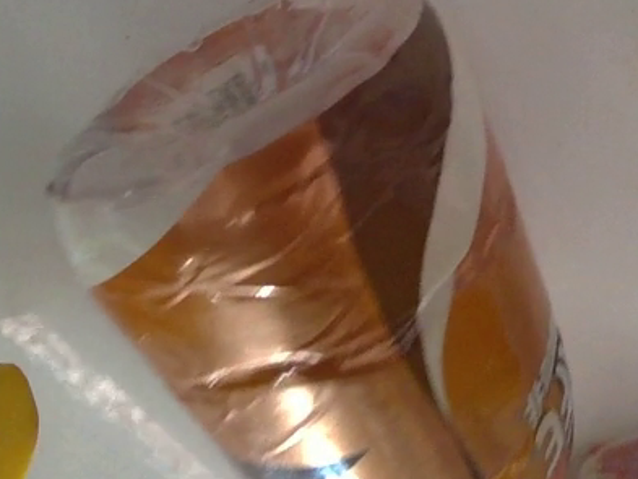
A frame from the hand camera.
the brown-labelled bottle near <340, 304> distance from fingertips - 0.022 metres.
